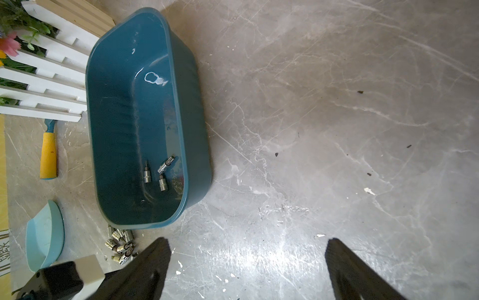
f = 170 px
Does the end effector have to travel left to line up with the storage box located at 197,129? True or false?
true
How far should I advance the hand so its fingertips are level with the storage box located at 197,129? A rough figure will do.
Around 0.14 m forward.
